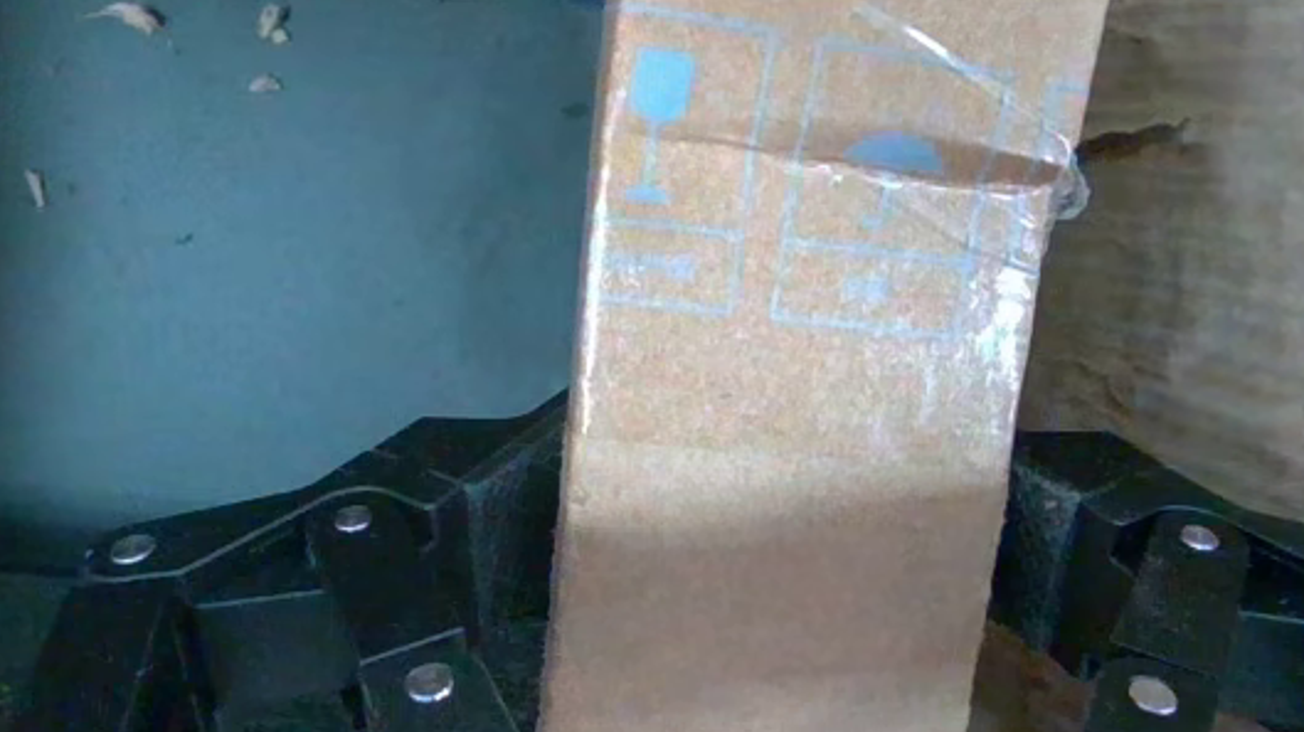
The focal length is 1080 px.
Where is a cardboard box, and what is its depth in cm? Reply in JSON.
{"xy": [827, 181], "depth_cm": 11.5}
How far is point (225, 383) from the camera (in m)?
0.281
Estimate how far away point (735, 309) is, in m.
0.117
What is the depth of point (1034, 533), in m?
0.126
